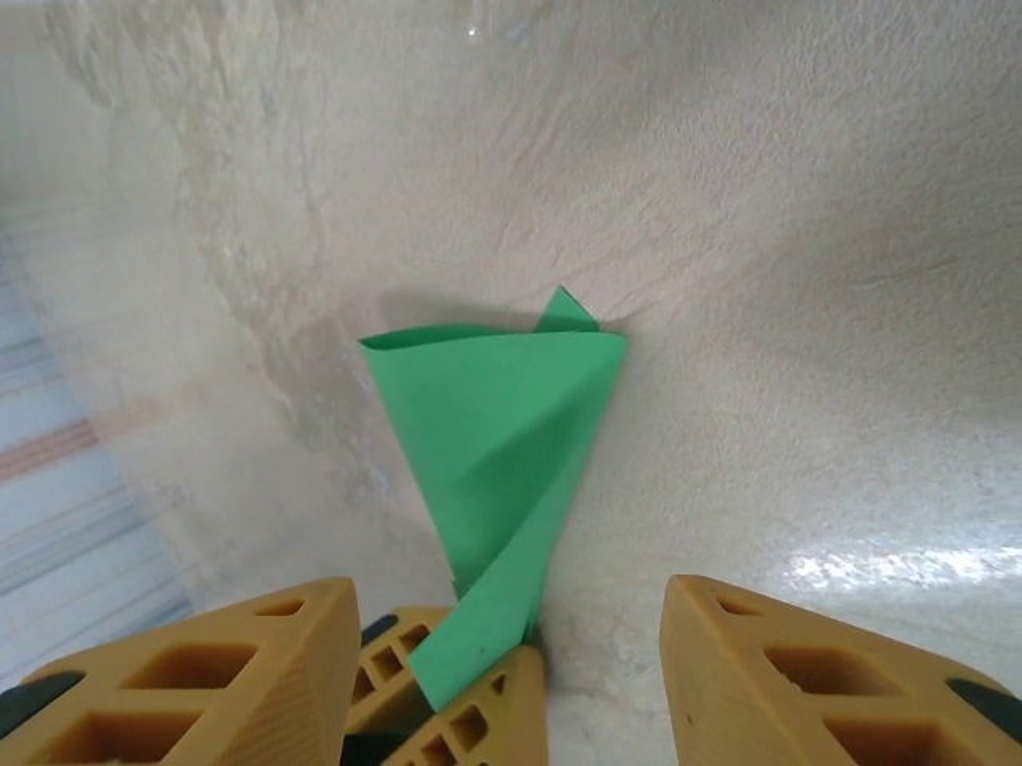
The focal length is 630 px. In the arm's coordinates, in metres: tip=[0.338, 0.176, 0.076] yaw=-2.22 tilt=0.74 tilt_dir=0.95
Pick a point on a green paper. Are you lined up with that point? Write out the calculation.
Green paper: pixel (495, 410)
Spot straight below the gripper: (714, 432)
Offset right in the image ≈ -0.061 m
Offset up in the image ≈ -0.017 m (measured in the arm's xy plane; from this camera angle, the point appears above the landing spot)
Image right, in the arm's axes = (cos(yaw), sin(yaw)) = (cos(-2.22), sin(-2.22)) = (-0.605, -0.797)
Image up, in the arm's axes = (-sin(yaw), cos(yaw)) = (0.797, -0.605)
Move = offset right × image right + offset up × image up = -0.061 × (-0.605, -0.797) + (-0.017) × (0.797, -0.605) = (0.023, 0.059) m
Goal = tip + move = (0.338, 0.176) + (0.023, 0.059) = (0.361, 0.235) m
Distance to move = √(0.023² + 0.059²) = 0.063 m
Lined up (within 0.02 m)? 0.063 ≥ 0.02, so no
